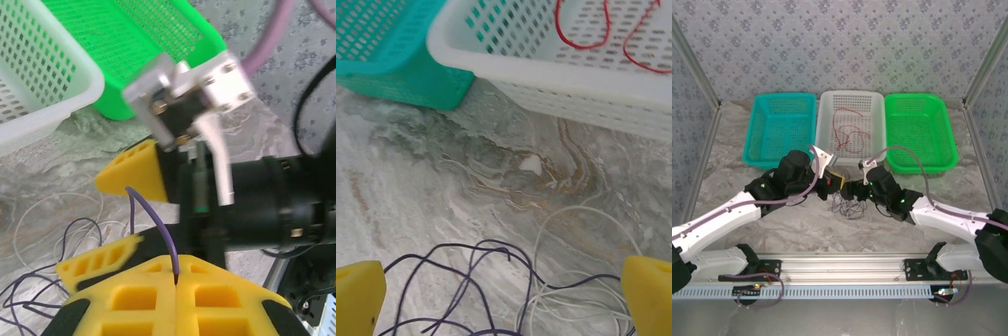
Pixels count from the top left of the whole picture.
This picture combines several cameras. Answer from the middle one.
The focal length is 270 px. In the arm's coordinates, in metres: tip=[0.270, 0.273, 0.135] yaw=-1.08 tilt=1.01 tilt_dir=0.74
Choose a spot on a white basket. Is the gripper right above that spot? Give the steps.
White basket: pixel (506, 63)
Going straight down, the gripper lands at: (566, 297)
Gap right in the picture ≈ 0.002 m
Gap up in the picture ≈ 0.114 m
Picture right, in the arm's axes = (cos(yaw), sin(yaw)) = (cos(-1.08), sin(-1.08)) = (0.471, -0.882)
Picture up, in the arm's axes = (-sin(yaw), cos(yaw)) = (0.882, 0.471)
Move = gap right × picture right + gap up × picture up = 0.002 × (0.471, -0.882) + 0.114 × (0.882, 0.471) = (0.101, 0.052) m
Goal = tip + move = (0.270, 0.273) + (0.101, 0.052) = (0.371, 0.325) m
Distance to move = √(0.101² + 0.052²) = 0.114 m
Lined up (within 0.02 m)? 0.114 ≥ 0.02, so no
